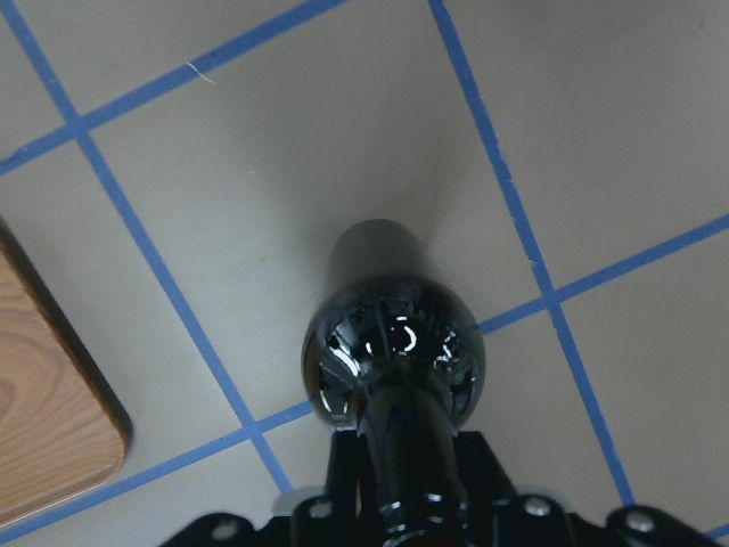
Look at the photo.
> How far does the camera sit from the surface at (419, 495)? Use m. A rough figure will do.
0.12
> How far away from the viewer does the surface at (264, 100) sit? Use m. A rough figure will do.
0.34
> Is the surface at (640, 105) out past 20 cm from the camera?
Yes
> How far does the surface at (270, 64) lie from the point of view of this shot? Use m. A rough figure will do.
0.33
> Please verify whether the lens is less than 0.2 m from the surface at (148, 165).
No
